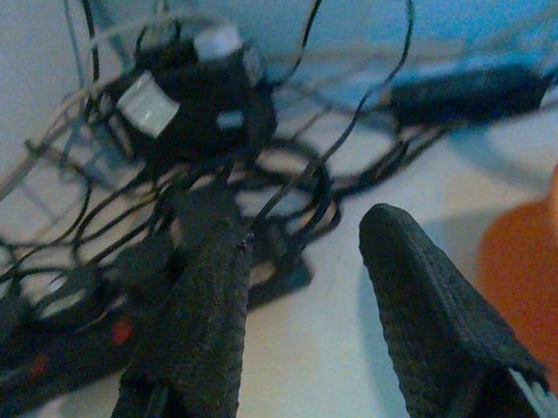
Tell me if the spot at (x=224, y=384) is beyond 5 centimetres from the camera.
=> Yes
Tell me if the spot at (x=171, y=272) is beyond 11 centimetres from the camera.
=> Yes
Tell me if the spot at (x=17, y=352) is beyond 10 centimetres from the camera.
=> Yes
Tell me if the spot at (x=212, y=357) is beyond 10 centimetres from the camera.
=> No
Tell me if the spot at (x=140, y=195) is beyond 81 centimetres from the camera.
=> No
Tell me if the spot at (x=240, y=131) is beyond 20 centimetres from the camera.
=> Yes
